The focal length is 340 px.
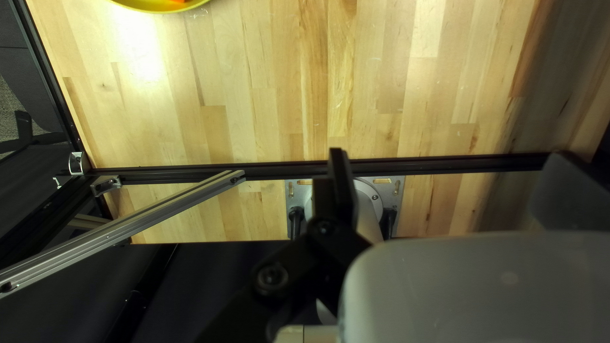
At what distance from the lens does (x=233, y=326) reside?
0.272 feet

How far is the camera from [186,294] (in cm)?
76.6

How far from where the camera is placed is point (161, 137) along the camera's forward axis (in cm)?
49.4

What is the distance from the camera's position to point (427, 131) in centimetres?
48.7

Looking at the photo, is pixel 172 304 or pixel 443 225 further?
pixel 172 304

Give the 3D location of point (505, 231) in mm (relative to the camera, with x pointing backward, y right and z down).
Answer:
(-580, 350, 106)

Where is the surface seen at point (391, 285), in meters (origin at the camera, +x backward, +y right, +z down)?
(-0.068, 0.018, 0.023)

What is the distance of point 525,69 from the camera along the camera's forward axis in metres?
0.442

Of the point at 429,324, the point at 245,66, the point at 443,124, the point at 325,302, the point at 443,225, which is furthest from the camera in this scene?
the point at 443,225

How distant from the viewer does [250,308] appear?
8.7 cm

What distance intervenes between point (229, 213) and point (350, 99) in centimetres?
27.4

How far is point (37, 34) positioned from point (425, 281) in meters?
0.538

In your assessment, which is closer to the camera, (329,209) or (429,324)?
(429,324)

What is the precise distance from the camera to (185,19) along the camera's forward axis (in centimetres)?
41.3

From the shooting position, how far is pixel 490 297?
64 millimetres

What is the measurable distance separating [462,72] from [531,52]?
8.7 centimetres

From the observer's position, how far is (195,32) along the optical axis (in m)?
0.420

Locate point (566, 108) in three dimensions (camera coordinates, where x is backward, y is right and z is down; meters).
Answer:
(-0.469, 0.369, -0.086)

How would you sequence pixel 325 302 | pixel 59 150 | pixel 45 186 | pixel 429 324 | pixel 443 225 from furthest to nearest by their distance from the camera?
pixel 59 150 > pixel 45 186 > pixel 443 225 > pixel 325 302 > pixel 429 324

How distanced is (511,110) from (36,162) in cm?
155.4

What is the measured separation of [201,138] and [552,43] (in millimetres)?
484

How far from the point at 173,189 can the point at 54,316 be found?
0.435m
